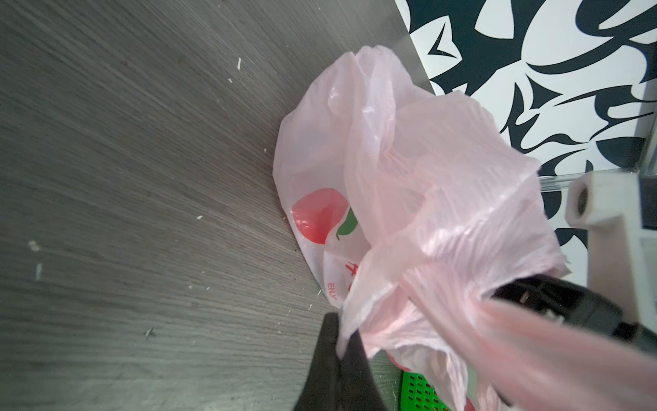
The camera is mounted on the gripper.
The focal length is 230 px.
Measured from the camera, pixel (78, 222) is 0.115 metres away.
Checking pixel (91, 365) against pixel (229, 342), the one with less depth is pixel (91, 365).
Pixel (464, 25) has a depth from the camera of 0.485 metres.
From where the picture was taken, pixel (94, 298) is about 0.117 metres away.
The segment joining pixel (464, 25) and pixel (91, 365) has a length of 0.682 metres.
